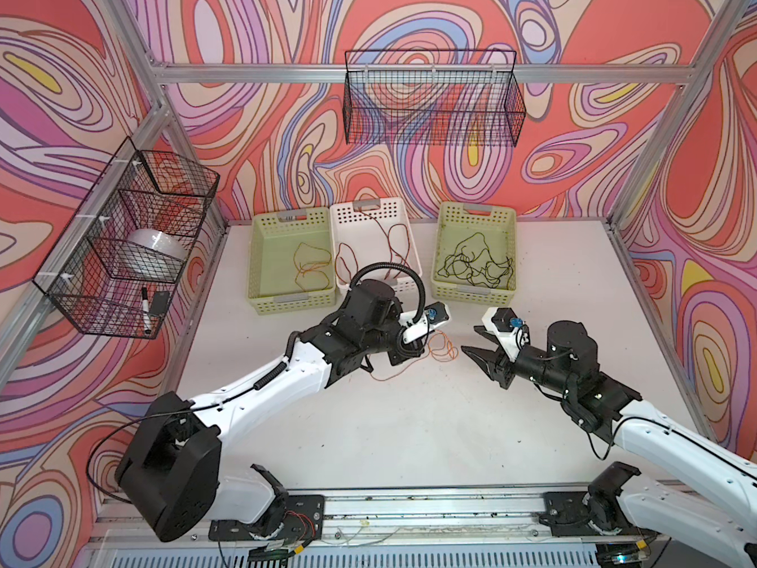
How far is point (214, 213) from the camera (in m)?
1.208
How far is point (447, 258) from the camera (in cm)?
113.7
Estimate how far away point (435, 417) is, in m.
0.867
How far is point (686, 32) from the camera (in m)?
0.889
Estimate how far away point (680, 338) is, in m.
1.005
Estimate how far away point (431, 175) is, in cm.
117.4
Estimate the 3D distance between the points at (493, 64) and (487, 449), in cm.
83.0
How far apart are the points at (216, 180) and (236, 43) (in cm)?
30.2
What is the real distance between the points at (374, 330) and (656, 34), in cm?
87.5
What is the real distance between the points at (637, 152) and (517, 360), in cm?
77.2
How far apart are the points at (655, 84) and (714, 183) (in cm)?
27.9
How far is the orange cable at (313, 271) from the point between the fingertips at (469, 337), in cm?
49.4
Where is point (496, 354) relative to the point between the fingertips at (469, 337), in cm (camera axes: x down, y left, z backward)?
1.4, -3.1, 8.2
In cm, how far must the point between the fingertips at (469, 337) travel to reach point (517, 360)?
11.1
